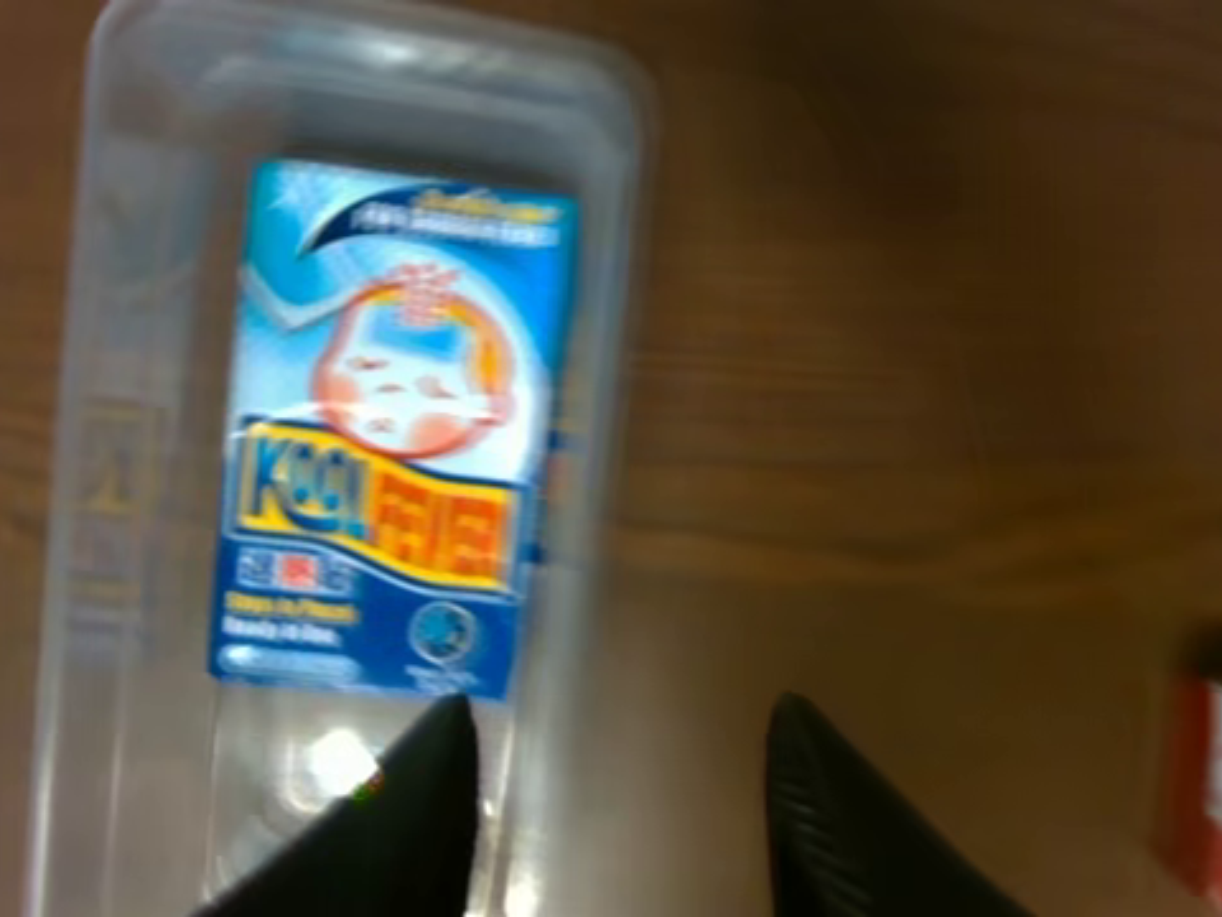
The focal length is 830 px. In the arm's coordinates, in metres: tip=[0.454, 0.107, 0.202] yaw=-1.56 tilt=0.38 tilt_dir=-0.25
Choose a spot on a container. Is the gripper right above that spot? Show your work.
Container: at (451, 100)
Spot straight below the gripper: (563, 513)
Error right in the image ≈ -0.040 m
Error up in the image ≈ 0.149 m
Image right, in the arm's axes = (cos(yaw), sin(yaw)) = (cos(-1.56), sin(-1.56)) = (0.011, -1.000)
Image up, in the arm's axes = (-sin(yaw), cos(yaw)) = (1.000, 0.011)
Move = error right × image right + error up × image up = -0.040 × (0.011, -1.000) + 0.149 × (1.000, 0.011) = (0.149, 0.042) m
Goal = tip + move = (0.454, 0.107) + (0.149, 0.042) = (0.603, 0.149) m
Distance to move = √(0.149² + 0.042²) = 0.155 m
Lined up (within 0.02 m)? 0.155 ≥ 0.02, so no
